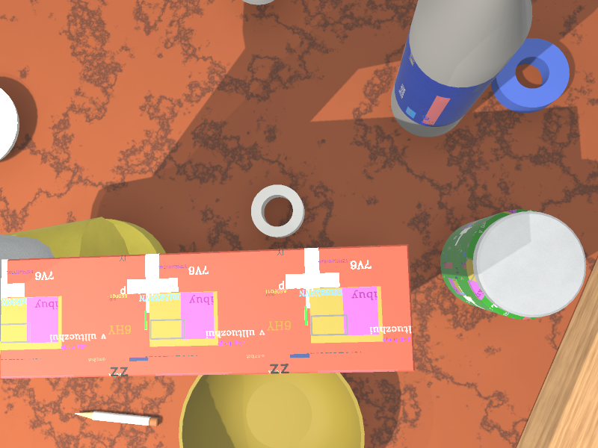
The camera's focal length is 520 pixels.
### How far does the jar located at x=515, y=263 sit from the pen located at x=121, y=418 in centimetres? No need to be exact. Just the number.
40

### Please compute the straight-line distance between the spot at pixel x=330, y=378 and the spot at pixel x=250, y=441. Measure in centimetres. No need to be exact. Just the number.
11

### What depth would a depth sensor at the camera report for the jar located at x=515, y=263 in centimetres? No need to be exact. Just the number.
38

### Is the pen located at x=121, y=418 nearer to the camera than the spot at pixel x=454, y=48, or the other way round?
spot at pixel x=454, y=48

